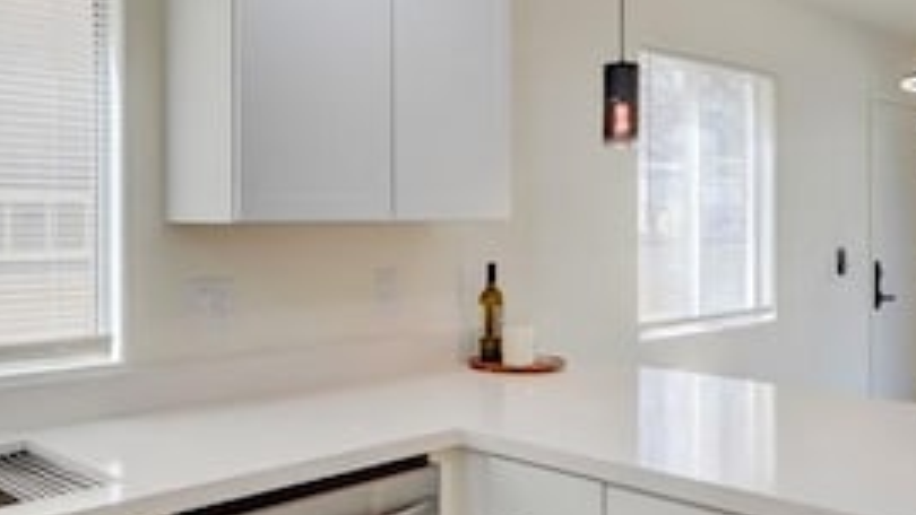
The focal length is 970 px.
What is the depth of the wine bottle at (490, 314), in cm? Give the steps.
Opposite edges: (491, 262), (490, 365)
Actual span ~ 32.7 cm
Span in pixels = sqrt((491 - 490)**2 + (365 - 262)**2) = 103 px
Depth = focal length * actual span / span in pixels = 970 * 32.7 / 103 = 308.0 cm
